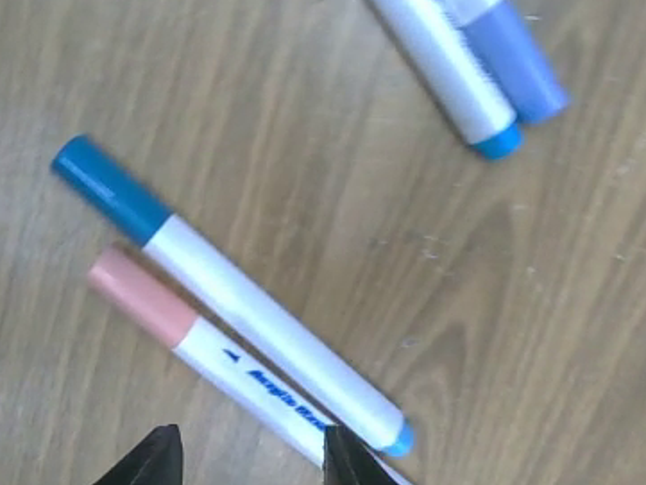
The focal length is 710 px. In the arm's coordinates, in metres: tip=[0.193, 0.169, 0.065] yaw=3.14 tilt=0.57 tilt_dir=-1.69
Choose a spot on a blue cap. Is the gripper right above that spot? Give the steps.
Blue cap: pixel (81, 161)
Where the gripper would land: (243, 371)
Error right in the image ≈ -0.038 m
Error up in the image ≈ 0.056 m
Image right, in the arm's axes = (cos(yaw), sin(yaw)) = (cos(3.14), sin(3.14)) = (-1.000, 0.002)
Image up, in the arm's axes = (-sin(yaw), cos(yaw)) = (-0.002, -1.000)
Move = error right · image right + error up · image up = -0.038 · (-1.000, 0.002) + 0.056 · (-0.002, -1.000) = (0.038, -0.056) m
Target = tip + move = (0.193, 0.169) + (0.038, -0.056) = (0.231, 0.113) m
Length of the move = √(0.038² + (-0.056)²) = 0.068 m
Lined up (within 0.02 m)? 0.068 ≥ 0.02, so no
